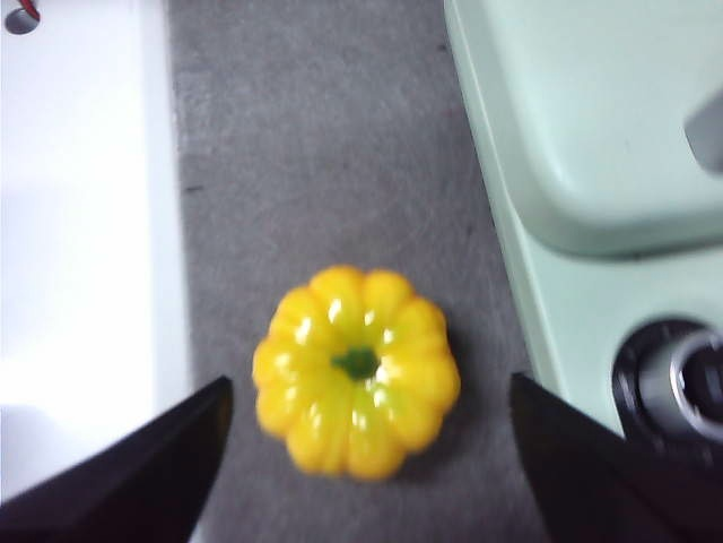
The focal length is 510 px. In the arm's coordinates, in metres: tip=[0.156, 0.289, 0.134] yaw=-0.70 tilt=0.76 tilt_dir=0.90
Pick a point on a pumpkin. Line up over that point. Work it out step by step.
Pumpkin: pixel (356, 367)
Going straight down, the gripper lands at: (375, 419)
Offset right in the picture ≈ -0.007 m
Offset up in the picture ≈ 0.019 m
Picture right, in the arm's axes = (cos(yaw), sin(yaw)) = (cos(-0.70), sin(-0.70)) = (0.765, -0.644)
Picture up, in the arm's axes = (-sin(yaw), cos(yaw)) = (0.644, 0.765)
Move = offset right × picture right + offset up × picture up = -0.007 × (0.765, -0.644) + 0.019 × (0.644, 0.765) = (0.007, 0.019) m
New position = tip + move = (0.156, 0.289) + (0.007, 0.019) = (0.163, 0.308) m
Distance to move = √(0.007² + 0.019²) = 0.02025 m
Lined up before the move (within 0.02 m)? 0.02025 ≥ 0.02, so no
